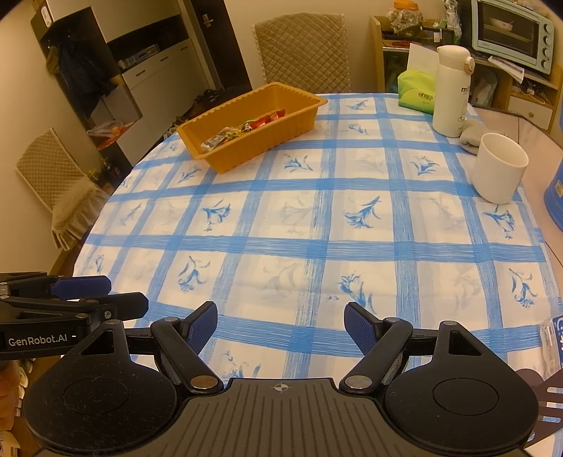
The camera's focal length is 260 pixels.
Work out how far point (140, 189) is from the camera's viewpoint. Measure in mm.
roughly 526 millimeters
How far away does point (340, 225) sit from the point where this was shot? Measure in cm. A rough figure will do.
roughly 34 centimeters
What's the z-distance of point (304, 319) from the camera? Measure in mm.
roughly 278 millimeters
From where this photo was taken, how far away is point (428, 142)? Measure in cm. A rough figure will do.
roughly 41 centimeters
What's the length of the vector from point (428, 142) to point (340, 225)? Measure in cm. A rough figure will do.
roughly 27 centimeters
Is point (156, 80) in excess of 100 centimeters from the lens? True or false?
true
